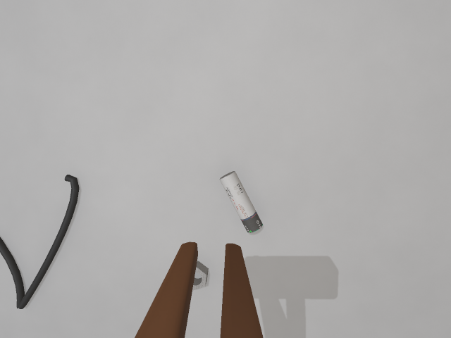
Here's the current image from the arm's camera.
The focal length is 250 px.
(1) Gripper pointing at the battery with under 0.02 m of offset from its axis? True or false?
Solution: False.
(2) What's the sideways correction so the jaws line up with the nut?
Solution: Approximately 0.015 m to the left.
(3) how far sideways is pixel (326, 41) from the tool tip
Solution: Looks like 0.075 m to the right.
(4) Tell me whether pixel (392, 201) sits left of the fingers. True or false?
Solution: False.
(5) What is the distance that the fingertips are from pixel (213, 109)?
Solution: 0.122 m away.
